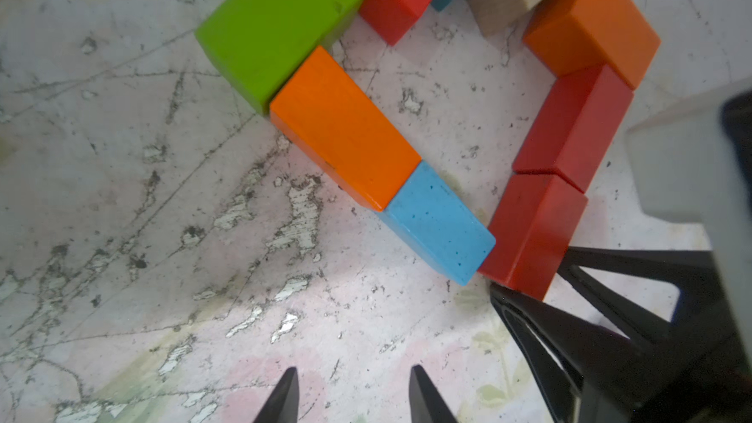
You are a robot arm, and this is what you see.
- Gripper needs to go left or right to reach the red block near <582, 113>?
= right
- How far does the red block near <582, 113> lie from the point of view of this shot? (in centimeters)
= 14.7
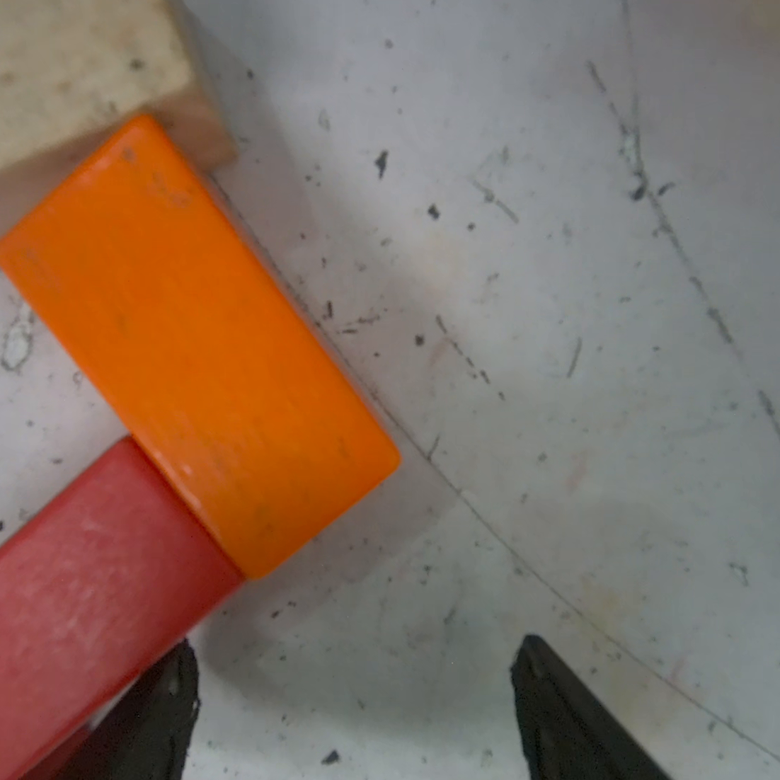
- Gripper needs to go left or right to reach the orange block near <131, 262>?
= left
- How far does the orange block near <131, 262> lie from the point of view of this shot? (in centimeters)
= 6.7
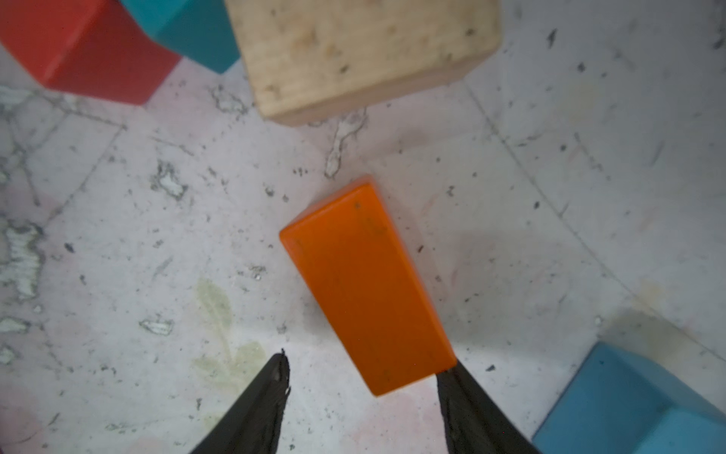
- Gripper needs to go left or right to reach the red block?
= left
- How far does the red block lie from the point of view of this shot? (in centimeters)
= 6.2
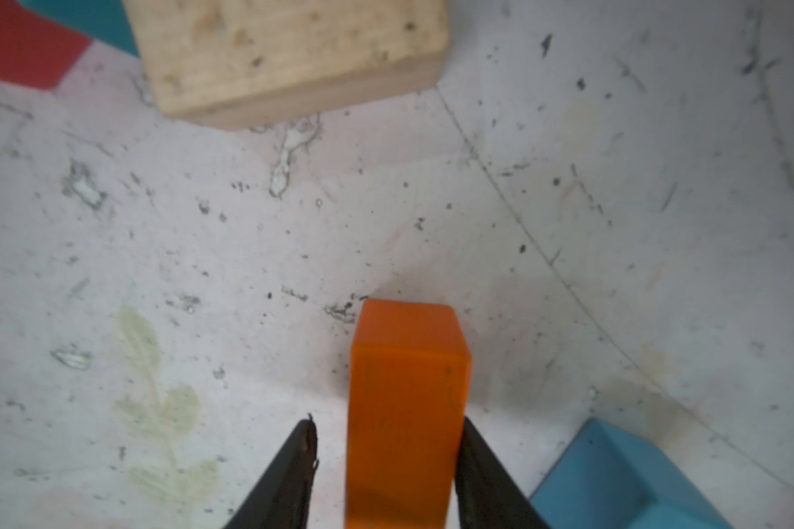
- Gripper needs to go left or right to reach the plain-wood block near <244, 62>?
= left
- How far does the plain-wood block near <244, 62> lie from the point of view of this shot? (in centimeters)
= 5.8
